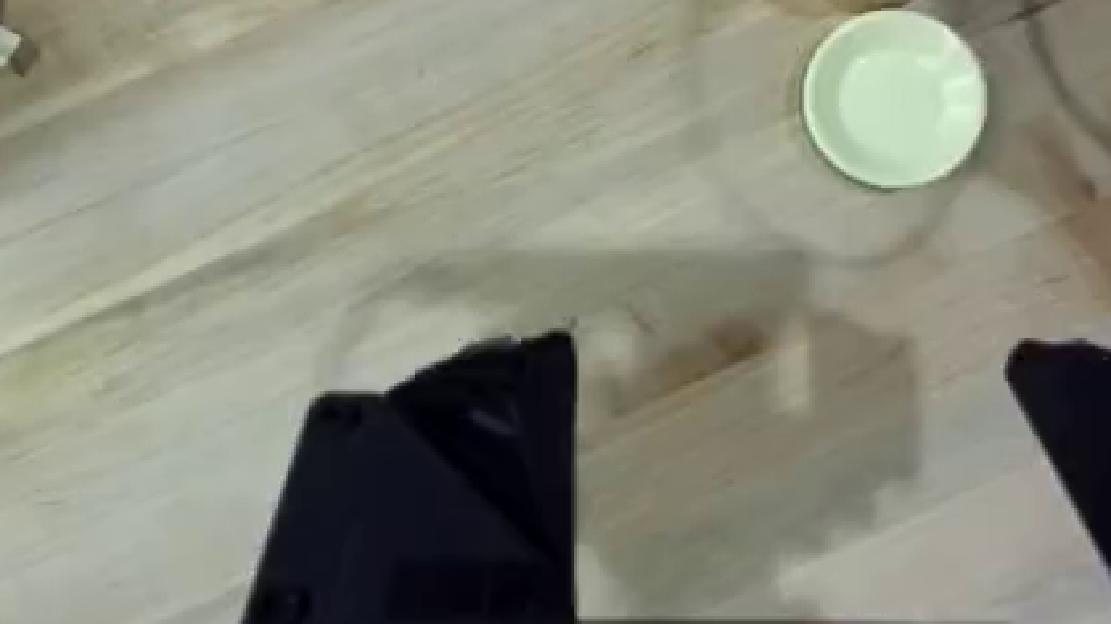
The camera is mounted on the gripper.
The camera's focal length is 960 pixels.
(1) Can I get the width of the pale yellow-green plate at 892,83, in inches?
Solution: 3.1 inches.
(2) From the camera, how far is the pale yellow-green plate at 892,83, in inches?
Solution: 16.8 inches.
